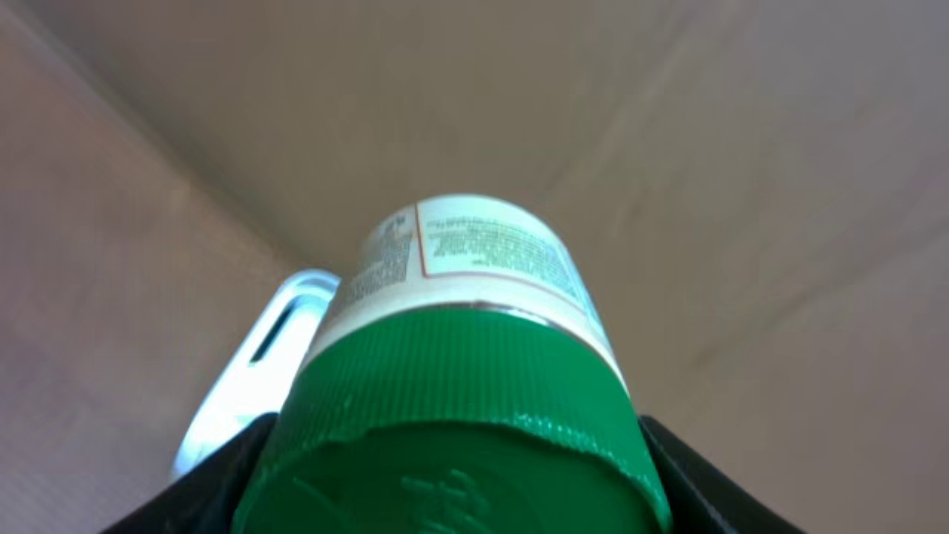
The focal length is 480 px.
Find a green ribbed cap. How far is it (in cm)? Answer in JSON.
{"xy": [455, 430], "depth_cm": 6.0}
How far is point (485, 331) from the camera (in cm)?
7.3
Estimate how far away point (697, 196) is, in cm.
24.9
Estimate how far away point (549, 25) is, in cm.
23.8
